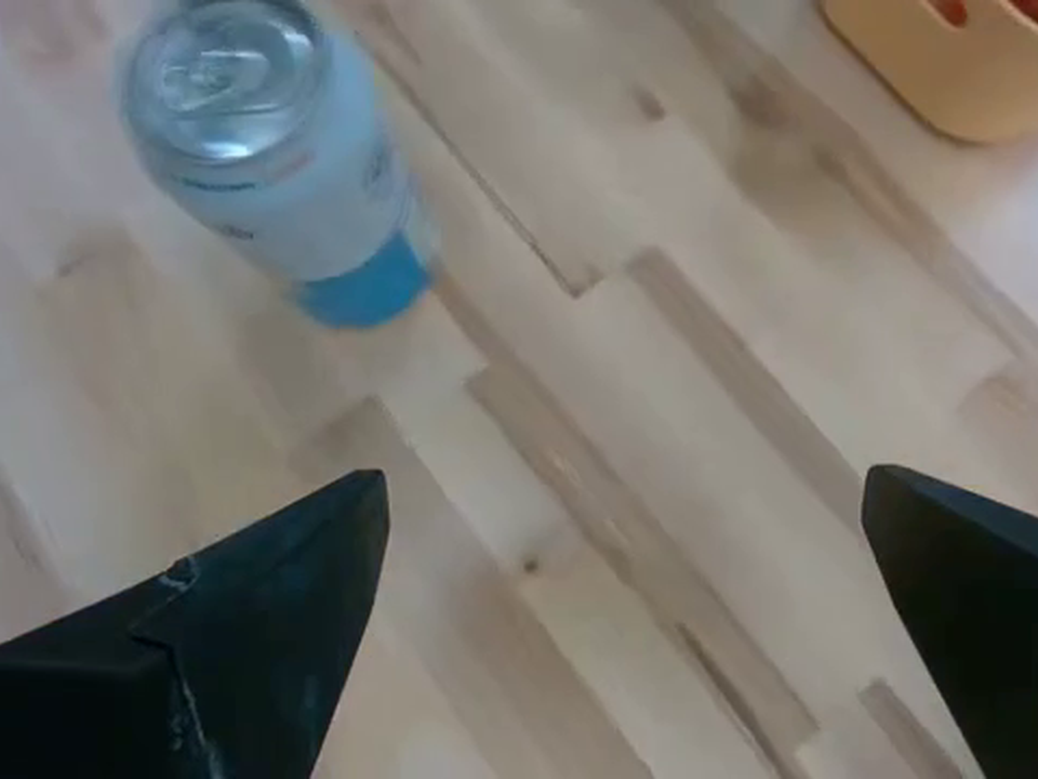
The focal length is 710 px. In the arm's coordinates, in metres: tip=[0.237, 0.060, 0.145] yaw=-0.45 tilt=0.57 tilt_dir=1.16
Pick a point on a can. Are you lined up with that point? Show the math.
Can: pixel (247, 85)
Where the gripper would land: (616, 523)
Error right in the image ≈ -0.096 m
Error up in the image ≈ 0.108 m
Image right, in the arm's axes = (cos(yaw), sin(yaw)) = (cos(-0.45), sin(-0.45)) = (0.900, -0.435)
Image up, in the arm's axes = (-sin(yaw), cos(yaw)) = (0.435, 0.900)
Move = error right × image right + error up × image up = -0.096 × (0.900, -0.435) + 0.108 × (0.435, 0.900) = (-0.039, 0.139) m
Goal = tip + move = (0.237, 0.060) + (-0.039, 0.139) = (0.198, 0.199) m
Length of the move = √((-0.039)² + 0.139²) = 0.144 m
Lined up (within 0.02 m)? 0.144 ≥ 0.02, so no
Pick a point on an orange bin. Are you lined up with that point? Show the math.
Orange bin: pixel (993, 76)
Where the gripper would land: (616, 523)
Error right in the image ≈ 0.141 m
Error up in the image ≈ 0.160 m
Image right, in the arm's axes = (cos(yaw), sin(yaw)) = (cos(-0.45), sin(-0.45)) = (0.900, -0.435)
Image up, in the arm's axes = (-sin(yaw), cos(yaw)) = (0.435, 0.900)
Move = error right × image right + error up × image up = 0.141 × (0.900, -0.435) + 0.160 × (0.435, 0.900) = (0.196, 0.083) m
Goal = tip + move = (0.237, 0.060) + (0.196, 0.083) = (0.433, 0.143) m
Length of the move = √(0.196² + 0.083²) = 0.213 m
Lined up (within 0.02 m)? 0.213 ≥ 0.02, so no
